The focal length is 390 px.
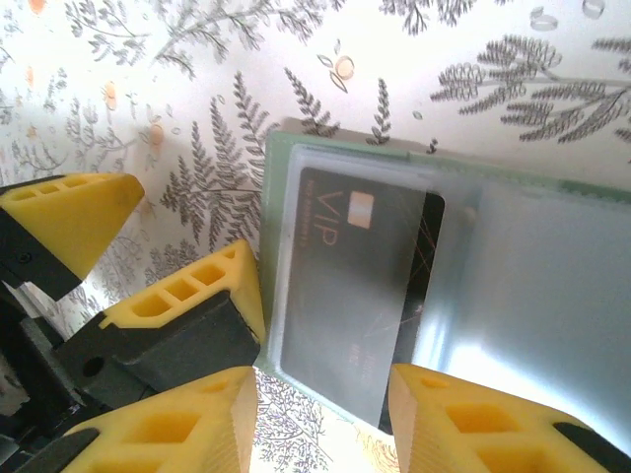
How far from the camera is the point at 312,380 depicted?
5.96 inches

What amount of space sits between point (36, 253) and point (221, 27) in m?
0.141

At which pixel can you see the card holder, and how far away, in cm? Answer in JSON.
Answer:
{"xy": [513, 286], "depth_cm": 10.8}

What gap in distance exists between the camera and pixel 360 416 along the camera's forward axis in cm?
13.9

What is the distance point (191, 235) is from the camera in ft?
0.669

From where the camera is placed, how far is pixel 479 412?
2.81 inches

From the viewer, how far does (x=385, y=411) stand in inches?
5.22

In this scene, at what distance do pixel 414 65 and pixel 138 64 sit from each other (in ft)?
0.552

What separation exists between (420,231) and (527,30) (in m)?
0.061

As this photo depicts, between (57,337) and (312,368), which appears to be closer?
(312,368)

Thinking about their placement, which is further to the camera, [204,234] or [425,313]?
[204,234]

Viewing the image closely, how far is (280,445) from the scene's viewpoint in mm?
181

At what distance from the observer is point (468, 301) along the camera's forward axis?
115 mm

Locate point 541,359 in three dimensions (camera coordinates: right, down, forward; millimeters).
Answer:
(62, 34, 105)

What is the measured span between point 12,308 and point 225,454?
12.8 centimetres

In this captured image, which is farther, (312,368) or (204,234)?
(204,234)

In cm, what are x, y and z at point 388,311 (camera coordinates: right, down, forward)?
(2.3, 2.5, 12.7)

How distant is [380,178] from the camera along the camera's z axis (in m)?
0.123
